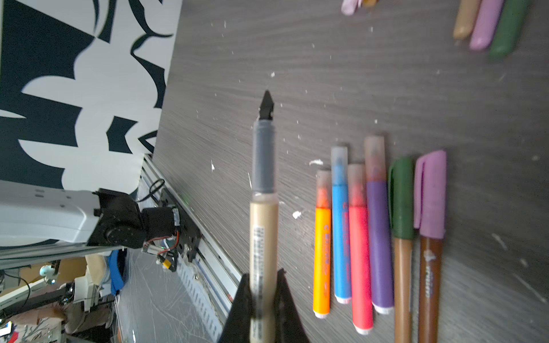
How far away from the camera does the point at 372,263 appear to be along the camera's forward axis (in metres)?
0.16

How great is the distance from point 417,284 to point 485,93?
0.14 metres

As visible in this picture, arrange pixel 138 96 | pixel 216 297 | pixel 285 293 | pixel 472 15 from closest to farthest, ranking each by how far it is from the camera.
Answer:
1. pixel 285 293
2. pixel 472 15
3. pixel 216 297
4. pixel 138 96

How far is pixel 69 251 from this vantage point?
0.56 meters

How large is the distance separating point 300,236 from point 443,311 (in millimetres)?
121

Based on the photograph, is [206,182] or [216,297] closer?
[216,297]

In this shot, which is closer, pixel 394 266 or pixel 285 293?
pixel 285 293

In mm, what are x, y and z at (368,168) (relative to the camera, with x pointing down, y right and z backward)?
(-3, 90, -165)

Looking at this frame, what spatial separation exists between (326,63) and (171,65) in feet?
1.56

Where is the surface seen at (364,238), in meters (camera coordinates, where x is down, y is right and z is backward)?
(0.052, 0.087, -0.164)

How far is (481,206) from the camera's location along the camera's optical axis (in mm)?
127

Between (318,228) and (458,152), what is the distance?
0.12 m

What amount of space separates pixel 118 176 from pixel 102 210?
1.213 ft

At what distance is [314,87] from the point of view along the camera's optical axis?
8.58 inches

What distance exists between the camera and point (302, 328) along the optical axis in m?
0.06

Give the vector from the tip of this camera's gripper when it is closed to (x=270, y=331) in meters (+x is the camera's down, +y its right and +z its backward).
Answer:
(0.008, 0.004, 0.019)

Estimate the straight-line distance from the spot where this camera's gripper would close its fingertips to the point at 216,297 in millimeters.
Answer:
266

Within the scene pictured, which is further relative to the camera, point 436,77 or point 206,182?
point 206,182

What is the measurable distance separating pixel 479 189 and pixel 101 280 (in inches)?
37.63

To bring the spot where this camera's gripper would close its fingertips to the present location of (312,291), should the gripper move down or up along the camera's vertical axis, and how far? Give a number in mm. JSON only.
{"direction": "down", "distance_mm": 68}

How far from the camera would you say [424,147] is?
0.489ft

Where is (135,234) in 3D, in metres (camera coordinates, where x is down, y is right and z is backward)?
(0.099, -0.223, -0.334)

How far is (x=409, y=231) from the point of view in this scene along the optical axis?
5.66 inches

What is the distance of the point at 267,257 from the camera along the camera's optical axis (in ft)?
0.25

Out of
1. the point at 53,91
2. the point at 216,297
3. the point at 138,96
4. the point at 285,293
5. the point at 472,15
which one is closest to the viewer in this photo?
the point at 285,293

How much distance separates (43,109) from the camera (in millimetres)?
449

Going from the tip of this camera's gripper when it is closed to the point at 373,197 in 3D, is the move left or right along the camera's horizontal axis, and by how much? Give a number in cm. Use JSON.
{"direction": "right", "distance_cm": 9.3}
